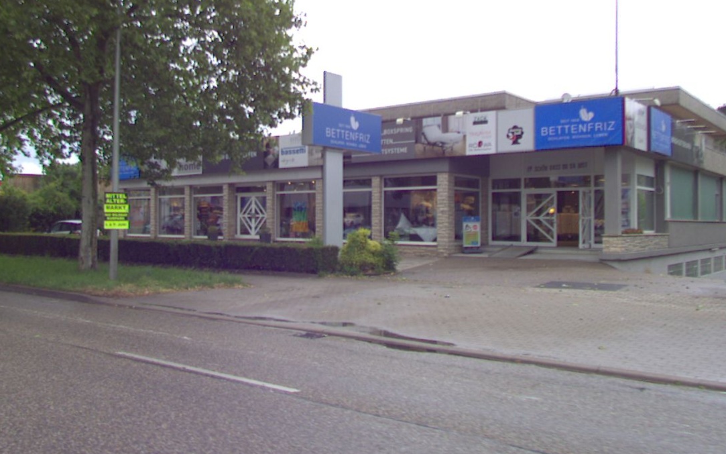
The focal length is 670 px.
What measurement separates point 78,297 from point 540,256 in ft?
55.3

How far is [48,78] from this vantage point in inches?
714

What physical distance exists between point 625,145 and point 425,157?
23.1 feet

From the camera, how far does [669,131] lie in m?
25.5

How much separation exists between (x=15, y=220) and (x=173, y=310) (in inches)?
951

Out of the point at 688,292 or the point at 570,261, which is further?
the point at 570,261

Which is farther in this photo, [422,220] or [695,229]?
[422,220]

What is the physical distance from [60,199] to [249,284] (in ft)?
107

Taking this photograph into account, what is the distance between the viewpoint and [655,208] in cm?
2709

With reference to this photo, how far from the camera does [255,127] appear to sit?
16248 mm

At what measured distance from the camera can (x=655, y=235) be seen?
26964 millimetres

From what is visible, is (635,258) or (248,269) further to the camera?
(635,258)

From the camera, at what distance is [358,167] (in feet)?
91.1

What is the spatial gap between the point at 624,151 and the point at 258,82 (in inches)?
501

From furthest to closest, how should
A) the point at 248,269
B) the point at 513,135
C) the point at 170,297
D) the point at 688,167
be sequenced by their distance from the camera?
the point at 688,167 → the point at 513,135 → the point at 248,269 → the point at 170,297

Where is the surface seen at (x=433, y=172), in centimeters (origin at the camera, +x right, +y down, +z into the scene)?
(262, -202, 2575)

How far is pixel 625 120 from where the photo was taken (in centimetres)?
2163

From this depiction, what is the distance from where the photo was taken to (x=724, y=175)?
3520 cm

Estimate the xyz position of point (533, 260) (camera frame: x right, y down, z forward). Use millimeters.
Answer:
(5872, 1105, 24150)

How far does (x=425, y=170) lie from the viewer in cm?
2592

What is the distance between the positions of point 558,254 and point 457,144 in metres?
5.32

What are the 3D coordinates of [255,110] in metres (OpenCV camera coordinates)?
(-3.21, -3.37, 19.61)

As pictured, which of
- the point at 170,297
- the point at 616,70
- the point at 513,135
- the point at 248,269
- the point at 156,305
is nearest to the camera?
the point at 156,305
